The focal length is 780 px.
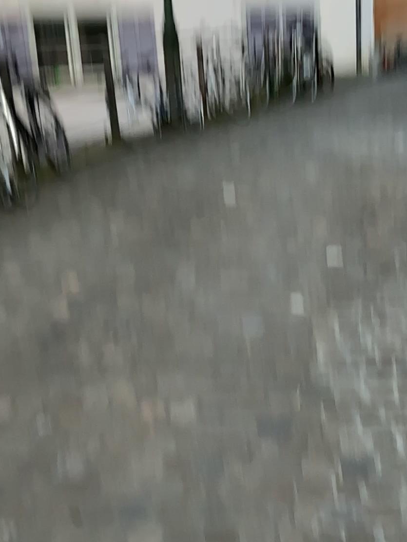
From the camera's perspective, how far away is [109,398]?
2.72 metres

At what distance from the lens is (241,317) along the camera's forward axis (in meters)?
3.35

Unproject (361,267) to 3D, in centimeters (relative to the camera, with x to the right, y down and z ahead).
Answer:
(79, -2, 388)

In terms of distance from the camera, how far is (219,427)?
2.51m

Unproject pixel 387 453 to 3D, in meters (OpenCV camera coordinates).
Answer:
(0.54, 0.54, 2.30)

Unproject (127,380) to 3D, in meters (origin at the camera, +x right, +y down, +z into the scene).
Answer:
(-0.27, 0.39, 2.85)

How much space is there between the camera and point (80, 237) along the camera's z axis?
455 cm

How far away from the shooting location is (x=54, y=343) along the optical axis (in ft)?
10.4

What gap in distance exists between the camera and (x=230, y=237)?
4.45 m

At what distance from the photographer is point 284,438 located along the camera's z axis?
242 cm

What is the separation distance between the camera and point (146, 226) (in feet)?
15.4

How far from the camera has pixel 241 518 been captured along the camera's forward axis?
2.06 meters
